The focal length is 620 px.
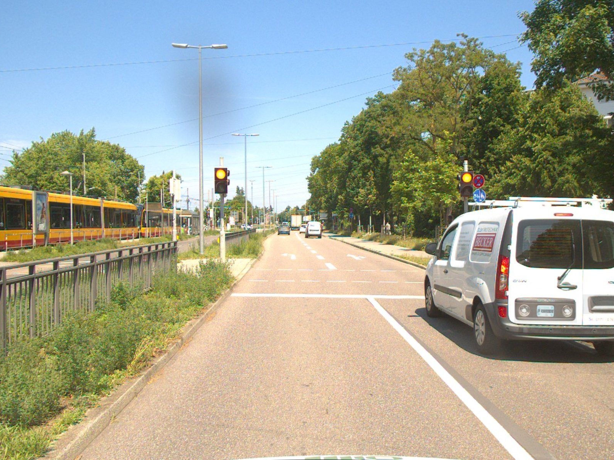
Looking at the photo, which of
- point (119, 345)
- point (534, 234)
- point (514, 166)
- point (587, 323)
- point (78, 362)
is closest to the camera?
point (78, 362)

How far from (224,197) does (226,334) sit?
10507 mm

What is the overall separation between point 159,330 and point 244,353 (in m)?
1.02

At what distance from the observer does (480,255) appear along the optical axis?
25.9 ft

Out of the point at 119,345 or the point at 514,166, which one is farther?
the point at 514,166

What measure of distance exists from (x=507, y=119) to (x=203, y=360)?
151 ft

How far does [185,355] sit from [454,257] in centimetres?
412

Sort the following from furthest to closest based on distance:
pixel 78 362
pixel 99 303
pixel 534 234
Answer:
pixel 99 303 → pixel 534 234 → pixel 78 362

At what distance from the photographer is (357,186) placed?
70.7m

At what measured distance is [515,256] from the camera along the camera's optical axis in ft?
23.0

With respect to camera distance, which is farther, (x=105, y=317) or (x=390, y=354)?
(x=105, y=317)

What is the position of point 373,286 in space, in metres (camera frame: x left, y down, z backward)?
(-1.66, 1.35, -15.39)

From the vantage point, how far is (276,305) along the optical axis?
11588 mm

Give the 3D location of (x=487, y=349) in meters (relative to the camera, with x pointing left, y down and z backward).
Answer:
(-2.18, 1.37, -7.43)

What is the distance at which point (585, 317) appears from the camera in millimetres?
6740

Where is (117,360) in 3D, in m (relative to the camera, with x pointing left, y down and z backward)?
(1.75, 1.15, -5.78)

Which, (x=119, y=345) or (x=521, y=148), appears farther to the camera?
(x=521, y=148)

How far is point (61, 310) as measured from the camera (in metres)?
7.67

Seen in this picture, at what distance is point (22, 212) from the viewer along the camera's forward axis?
112 feet

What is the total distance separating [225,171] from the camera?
60.8 ft

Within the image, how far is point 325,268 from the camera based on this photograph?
831 inches

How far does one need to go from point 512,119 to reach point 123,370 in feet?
152

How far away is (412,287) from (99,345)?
10485 mm
